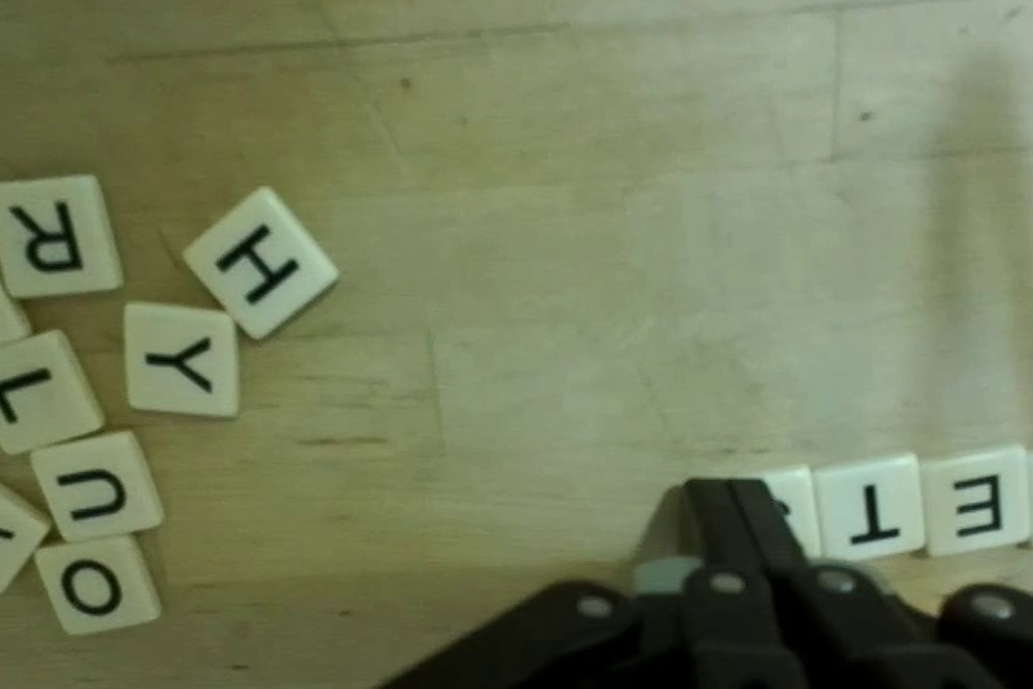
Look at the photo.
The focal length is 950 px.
Jaw opening for the block at 259,261 in inches?
0.7
Compute the depth of the block at 259,261 in camera coordinates. (in inches)
6.2
Could you tell me how far apart the tile at 47,213 and the block at 259,261 really are in inches?
1.4
How far does the camera sit from the tile at 47,213 in inches?
6.1
